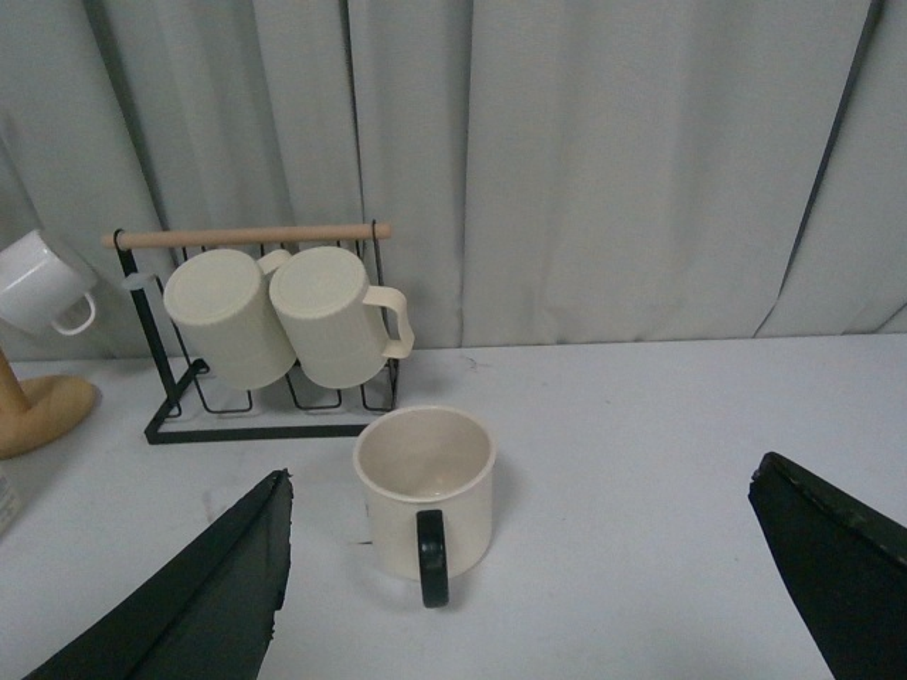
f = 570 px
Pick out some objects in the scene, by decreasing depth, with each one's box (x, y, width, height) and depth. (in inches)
wooden mug stand: [0, 348, 96, 111]; 21.4 in
gray curtain: [0, 0, 907, 358]; 20.2 in
black metal dish rack: [109, 221, 291, 224]; 19.0 in
white mug: [0, 230, 96, 106]; 18.8 in
white mug: [354, 407, 142, 199]; 17.5 in
white mug: [164, 249, 132, 141]; 16.5 in
white mug: [269, 246, 145, 144]; 16.5 in

